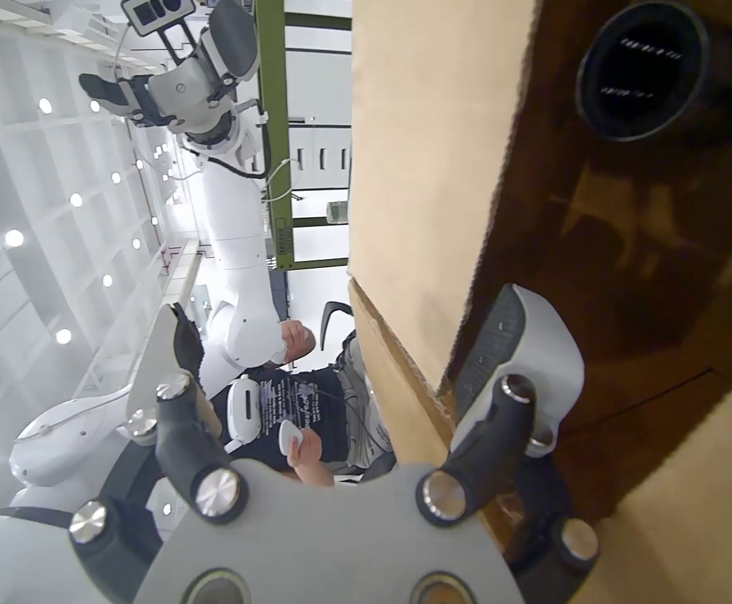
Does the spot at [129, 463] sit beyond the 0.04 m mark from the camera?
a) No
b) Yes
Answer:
b
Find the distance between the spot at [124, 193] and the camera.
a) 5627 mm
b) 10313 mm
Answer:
a
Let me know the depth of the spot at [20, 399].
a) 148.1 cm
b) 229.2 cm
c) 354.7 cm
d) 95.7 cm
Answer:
c
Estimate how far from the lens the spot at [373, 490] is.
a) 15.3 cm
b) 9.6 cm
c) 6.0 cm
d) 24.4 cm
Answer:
c
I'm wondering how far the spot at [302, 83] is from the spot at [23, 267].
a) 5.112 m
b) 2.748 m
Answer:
a
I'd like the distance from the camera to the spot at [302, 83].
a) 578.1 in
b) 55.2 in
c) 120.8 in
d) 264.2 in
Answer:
b
